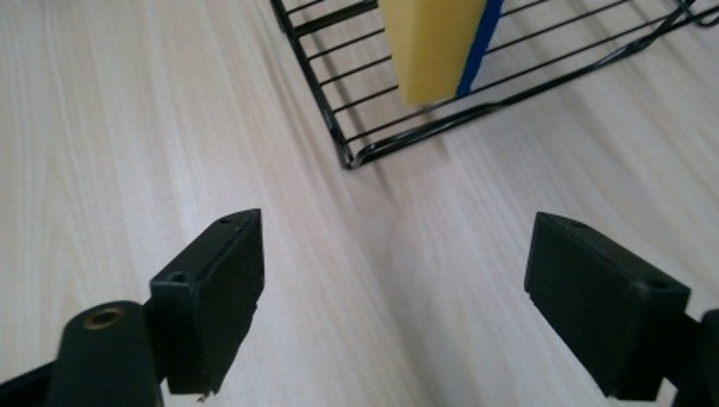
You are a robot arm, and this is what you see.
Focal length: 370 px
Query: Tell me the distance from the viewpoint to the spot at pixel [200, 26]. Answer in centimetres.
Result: 25.0 centimetres
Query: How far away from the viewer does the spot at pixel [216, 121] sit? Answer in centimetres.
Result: 22.5 centimetres
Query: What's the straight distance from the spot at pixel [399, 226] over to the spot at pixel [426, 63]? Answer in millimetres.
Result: 83 millimetres
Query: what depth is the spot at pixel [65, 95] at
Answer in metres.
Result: 0.238 metres
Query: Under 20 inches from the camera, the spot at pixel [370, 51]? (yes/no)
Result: yes
